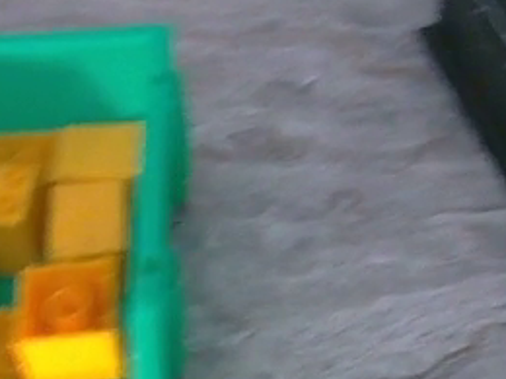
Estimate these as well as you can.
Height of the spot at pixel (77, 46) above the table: 7.6 cm
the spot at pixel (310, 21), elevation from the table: 0.0 cm
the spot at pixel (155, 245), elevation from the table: 7.7 cm
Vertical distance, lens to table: 27.9 cm
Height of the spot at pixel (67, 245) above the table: 3.4 cm
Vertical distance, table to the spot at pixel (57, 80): 6.1 cm
